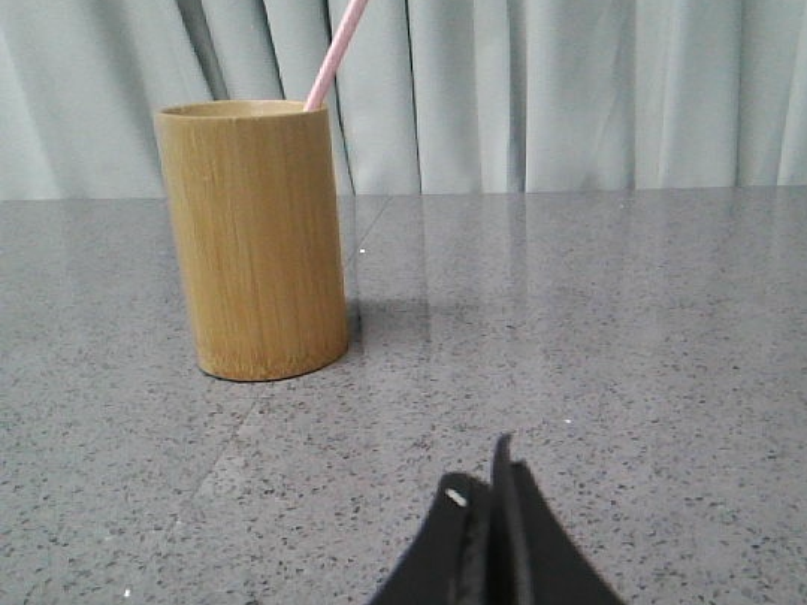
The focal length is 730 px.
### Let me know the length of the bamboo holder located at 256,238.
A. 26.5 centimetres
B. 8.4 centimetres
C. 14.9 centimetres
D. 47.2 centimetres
C.

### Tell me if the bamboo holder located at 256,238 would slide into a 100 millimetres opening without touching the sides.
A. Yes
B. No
A.

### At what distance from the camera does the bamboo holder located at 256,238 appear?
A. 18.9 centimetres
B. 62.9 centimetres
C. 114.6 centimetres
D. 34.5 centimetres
D.

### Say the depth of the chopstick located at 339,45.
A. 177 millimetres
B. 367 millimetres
B.

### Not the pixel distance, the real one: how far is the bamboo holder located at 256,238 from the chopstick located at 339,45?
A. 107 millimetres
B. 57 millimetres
A.

